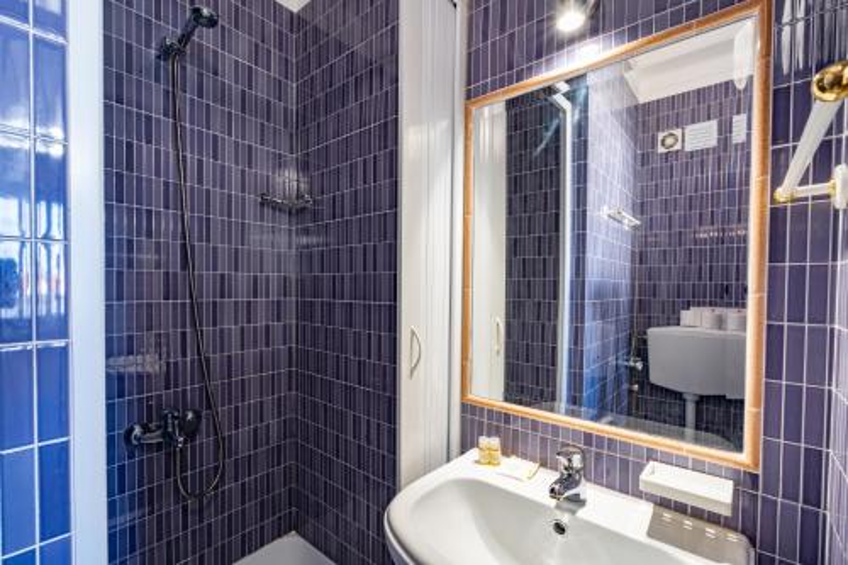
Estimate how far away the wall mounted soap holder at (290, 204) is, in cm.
169.1
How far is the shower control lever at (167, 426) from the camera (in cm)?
136.8
